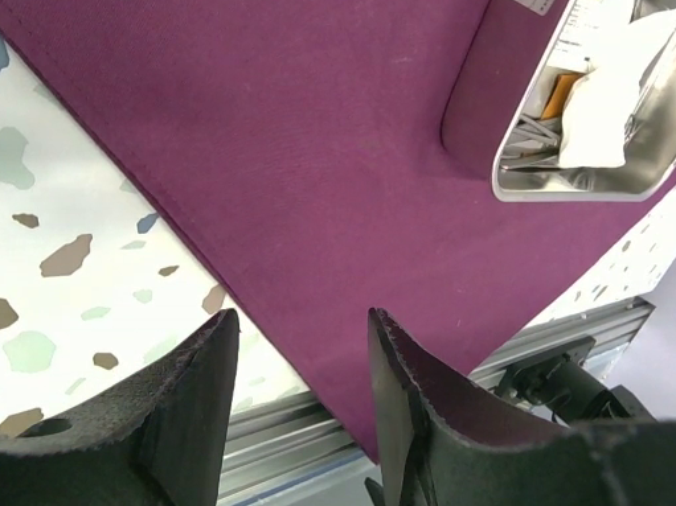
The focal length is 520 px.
From the viewpoint of this photo, the cloth located at column 261, row 58 is 19.5 cm away.
To reach the cloth located at column 261, row 58, the hand has to go left.
